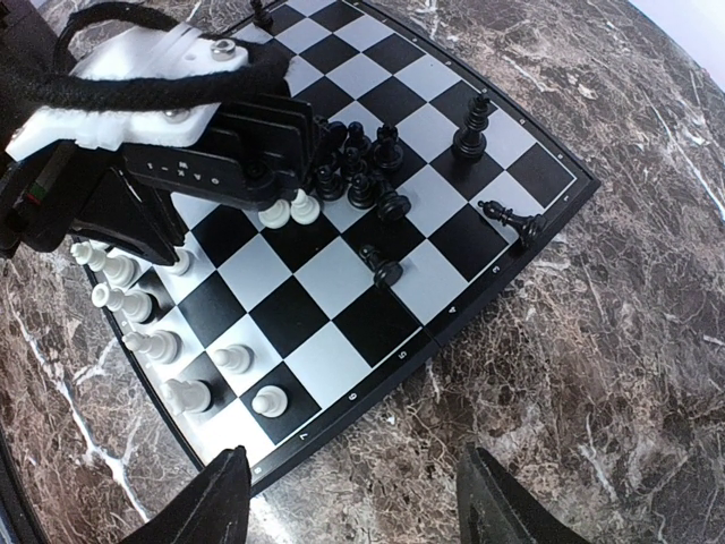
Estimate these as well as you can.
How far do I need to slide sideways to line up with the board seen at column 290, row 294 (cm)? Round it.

left 3

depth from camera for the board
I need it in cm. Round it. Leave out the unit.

20

